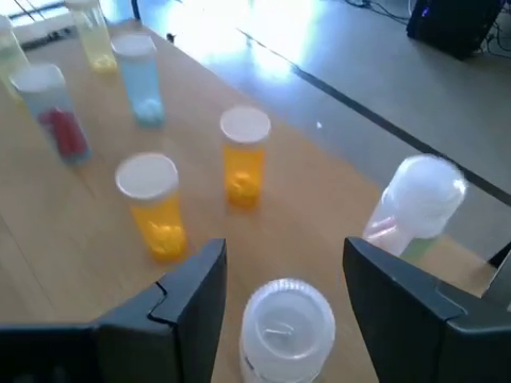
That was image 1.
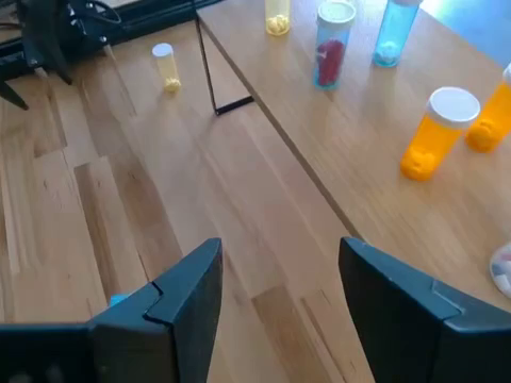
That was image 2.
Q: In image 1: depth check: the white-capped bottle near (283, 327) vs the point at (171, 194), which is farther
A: point at (171, 194)
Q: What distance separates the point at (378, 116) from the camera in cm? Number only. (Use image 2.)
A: 26.5
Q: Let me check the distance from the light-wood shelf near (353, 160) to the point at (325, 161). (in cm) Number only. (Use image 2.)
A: 2.0
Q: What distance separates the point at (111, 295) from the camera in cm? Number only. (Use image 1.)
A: 17.9
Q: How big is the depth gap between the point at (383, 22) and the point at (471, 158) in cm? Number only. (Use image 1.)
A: 80.4
